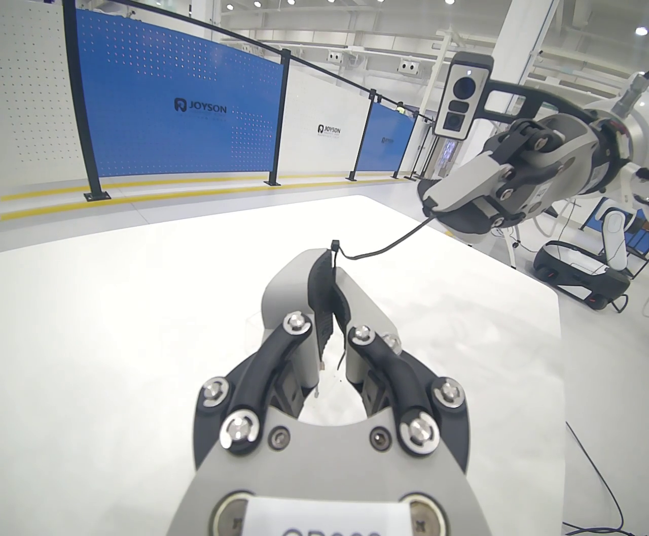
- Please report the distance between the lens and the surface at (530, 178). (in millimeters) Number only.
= 144
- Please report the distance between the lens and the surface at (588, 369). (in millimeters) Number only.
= 1314
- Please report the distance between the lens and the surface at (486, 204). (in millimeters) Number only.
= 164
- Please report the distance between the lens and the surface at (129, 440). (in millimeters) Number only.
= 156
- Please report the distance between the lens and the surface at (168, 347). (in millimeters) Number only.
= 221
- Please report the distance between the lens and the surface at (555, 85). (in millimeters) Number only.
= 3739
